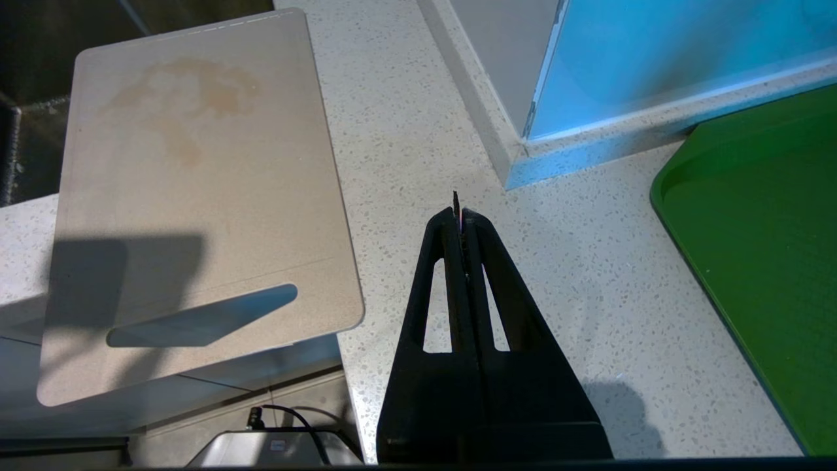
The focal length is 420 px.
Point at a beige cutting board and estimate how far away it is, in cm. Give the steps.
Location: (201, 223)
Edges: (56, 230), (336, 172)
Apparent size = √((336 - 56)² + (230 - 172)²) = 286 px
Real size ≈ 25.7 cm
Depth = focal length × real size / apparent size = 420 × 25.7 / 286 = 37.7 cm
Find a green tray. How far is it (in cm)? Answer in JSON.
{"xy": [745, 184], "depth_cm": 37.0}
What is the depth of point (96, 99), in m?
0.433
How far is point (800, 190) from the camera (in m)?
0.365
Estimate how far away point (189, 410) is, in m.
1.029
